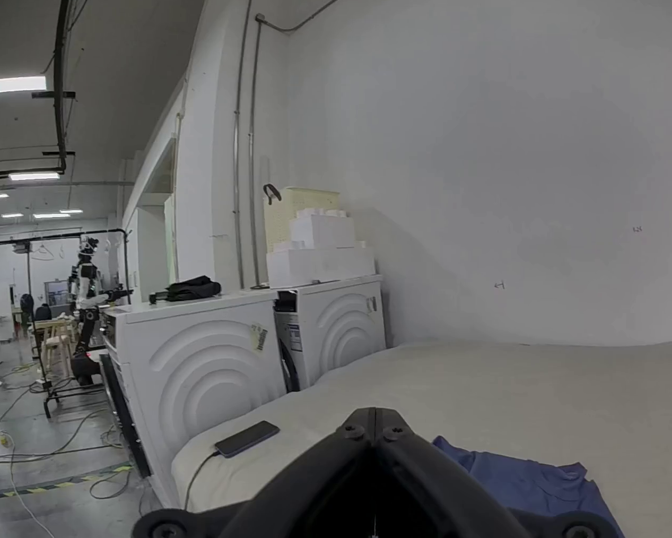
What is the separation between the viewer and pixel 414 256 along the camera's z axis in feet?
5.07

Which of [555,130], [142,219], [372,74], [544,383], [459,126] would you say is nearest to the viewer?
[544,383]

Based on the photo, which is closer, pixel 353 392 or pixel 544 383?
pixel 544 383

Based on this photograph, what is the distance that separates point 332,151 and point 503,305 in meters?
1.43

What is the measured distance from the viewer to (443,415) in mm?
656

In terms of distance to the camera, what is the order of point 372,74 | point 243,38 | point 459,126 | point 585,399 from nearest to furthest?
point 585,399 < point 459,126 < point 372,74 < point 243,38

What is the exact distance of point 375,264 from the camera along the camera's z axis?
68.11 inches

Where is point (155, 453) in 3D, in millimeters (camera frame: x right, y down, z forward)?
(-557, 529, 683)

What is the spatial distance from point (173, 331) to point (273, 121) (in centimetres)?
192.0

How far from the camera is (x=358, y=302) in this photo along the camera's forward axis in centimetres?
141.9

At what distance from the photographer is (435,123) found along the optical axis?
1.39 metres

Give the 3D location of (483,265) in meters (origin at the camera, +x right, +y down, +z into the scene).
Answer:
(0.682, -0.022, 1.281)

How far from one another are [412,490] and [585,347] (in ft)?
4.16

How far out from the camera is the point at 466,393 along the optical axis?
74.5 centimetres

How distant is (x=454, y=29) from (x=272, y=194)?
1385mm

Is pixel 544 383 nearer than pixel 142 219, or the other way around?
pixel 544 383

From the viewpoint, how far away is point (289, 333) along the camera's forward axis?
1.19 meters

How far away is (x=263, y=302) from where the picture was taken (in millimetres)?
1048

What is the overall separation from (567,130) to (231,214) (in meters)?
1.96

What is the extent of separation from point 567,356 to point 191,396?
1.28 m

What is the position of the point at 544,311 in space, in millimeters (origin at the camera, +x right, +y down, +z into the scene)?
(897, 182, 1079)

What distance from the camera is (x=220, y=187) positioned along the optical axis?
188.6 cm

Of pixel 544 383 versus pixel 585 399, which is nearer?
pixel 585 399
